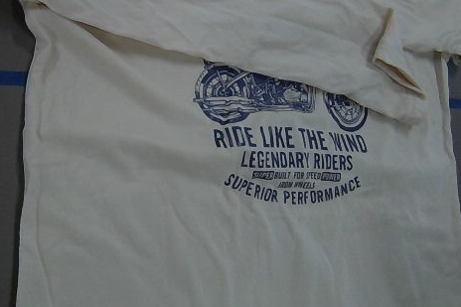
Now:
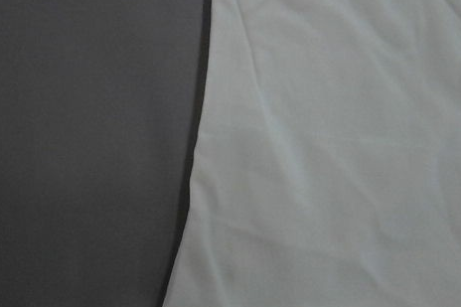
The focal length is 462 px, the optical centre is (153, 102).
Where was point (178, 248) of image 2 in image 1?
out of view
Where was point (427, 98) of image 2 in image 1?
[168, 291]
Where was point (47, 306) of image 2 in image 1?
out of view
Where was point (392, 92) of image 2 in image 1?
[145, 292]
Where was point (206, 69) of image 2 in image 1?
[16, 299]
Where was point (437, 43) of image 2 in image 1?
[174, 251]
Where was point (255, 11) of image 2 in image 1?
[50, 251]
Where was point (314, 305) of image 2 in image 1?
out of view
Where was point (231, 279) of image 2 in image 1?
out of view
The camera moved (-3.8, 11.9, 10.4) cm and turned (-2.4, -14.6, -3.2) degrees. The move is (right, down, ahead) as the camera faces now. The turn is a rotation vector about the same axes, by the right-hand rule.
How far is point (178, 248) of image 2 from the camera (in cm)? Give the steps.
In image 1: out of view, so can't triangulate
Estimated depth ≈ 18.1 cm
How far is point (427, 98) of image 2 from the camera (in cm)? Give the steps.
In image 1: (168, 291)
Lens distortion: small
Without the rotation = (168, 291) rotated by (2.4, 14.6, 3.2) degrees = (278, 279)
Parallax in y = 279 - 98 = 181 px
Pixels from centre = 279 - 102 = 177 px
Depth = (focal length * move down - pixels from centre * move ahead) / parallax = (462 * 11.9 - 177 * 10.4) / 181 = (5497.8 - 1840.8) / 181 = 3657 / 181 = 20.2 cm
